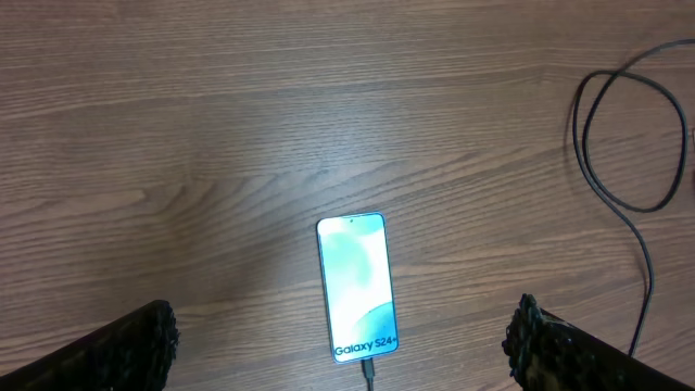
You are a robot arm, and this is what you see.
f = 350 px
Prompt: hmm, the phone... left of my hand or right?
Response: Should be right.

